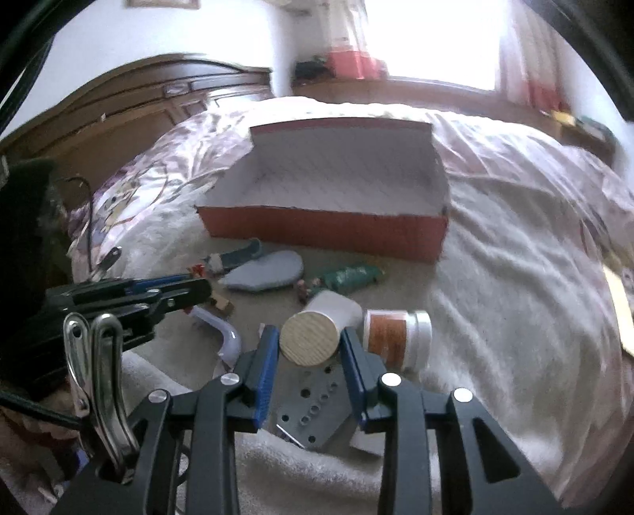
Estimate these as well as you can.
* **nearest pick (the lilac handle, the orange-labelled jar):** the orange-labelled jar
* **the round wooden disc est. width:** 1 inch
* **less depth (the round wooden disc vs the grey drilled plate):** the round wooden disc
